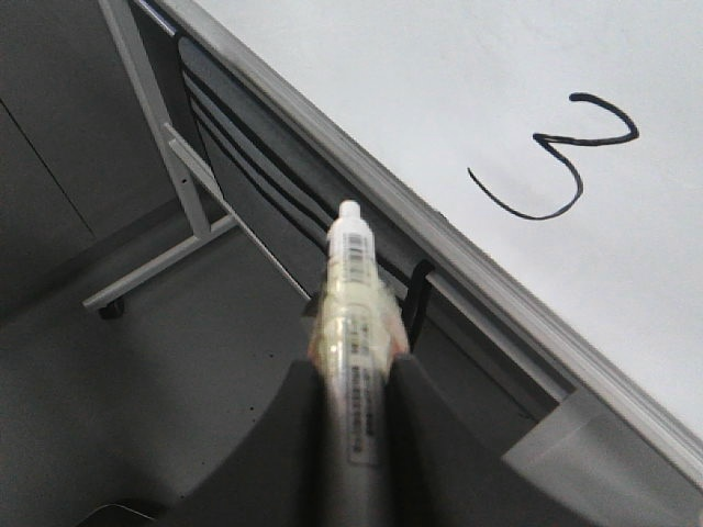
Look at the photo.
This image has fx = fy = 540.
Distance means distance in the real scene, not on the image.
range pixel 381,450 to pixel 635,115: 22.2 cm
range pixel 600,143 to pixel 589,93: 2.4 cm
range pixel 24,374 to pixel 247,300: 47.5 cm
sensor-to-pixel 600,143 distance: 26.2 cm
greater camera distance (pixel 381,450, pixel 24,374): Pixel 24,374
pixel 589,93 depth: 26.1 cm
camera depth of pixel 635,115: 25.0 cm
